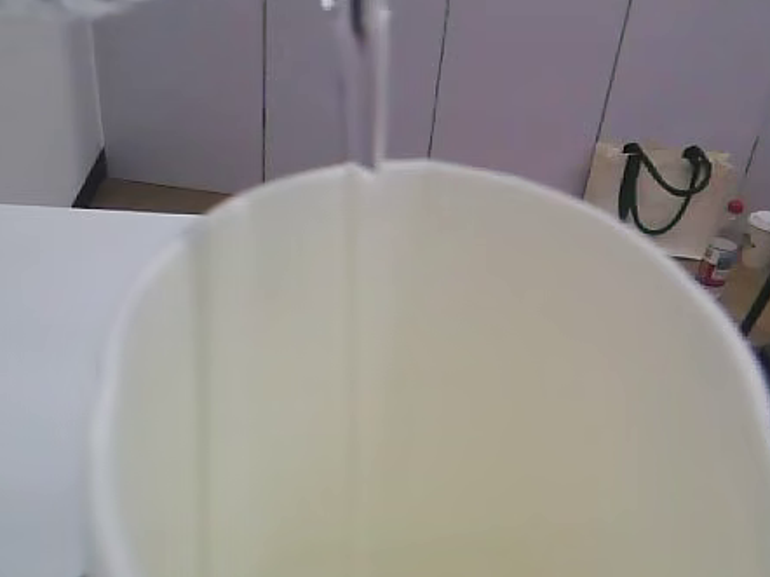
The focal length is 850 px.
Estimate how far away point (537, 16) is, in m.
1.923
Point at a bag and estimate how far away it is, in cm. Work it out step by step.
Position in the image: (671, 194)
Endpoints: (590, 178), (724, 210)
Apparent size = √((724 − 590)² + (210 − 178)²) = 138 px
Actual size ≈ 36.4 cm
Distance from the camera = focal length × actual size ÷ apparent size = 850 × 36.4 ÷ 138 = 224.2 cm
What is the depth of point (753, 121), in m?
2.118
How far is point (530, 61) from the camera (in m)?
1.980
